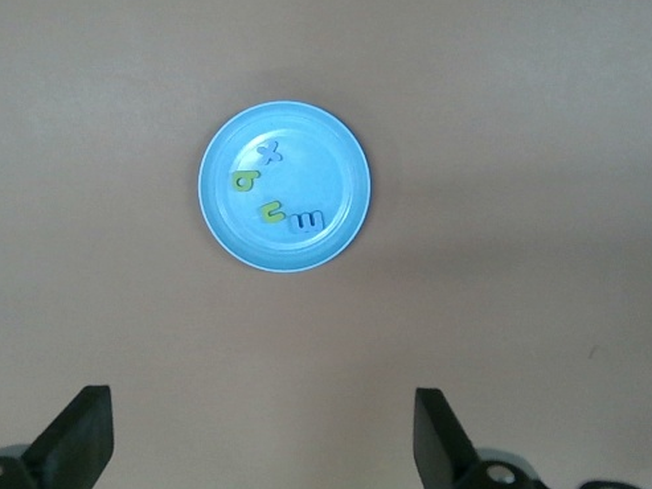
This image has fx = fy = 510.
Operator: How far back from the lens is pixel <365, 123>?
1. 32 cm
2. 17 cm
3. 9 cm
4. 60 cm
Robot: 4
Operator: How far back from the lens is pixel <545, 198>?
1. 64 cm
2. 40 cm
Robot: 1
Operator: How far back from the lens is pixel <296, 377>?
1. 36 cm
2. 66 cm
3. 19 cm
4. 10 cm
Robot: 2
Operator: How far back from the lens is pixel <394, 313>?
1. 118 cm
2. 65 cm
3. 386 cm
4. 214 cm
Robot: 2
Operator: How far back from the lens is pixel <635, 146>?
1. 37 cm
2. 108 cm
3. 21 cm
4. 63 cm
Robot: 4
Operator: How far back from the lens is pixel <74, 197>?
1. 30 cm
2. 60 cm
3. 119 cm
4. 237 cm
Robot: 2
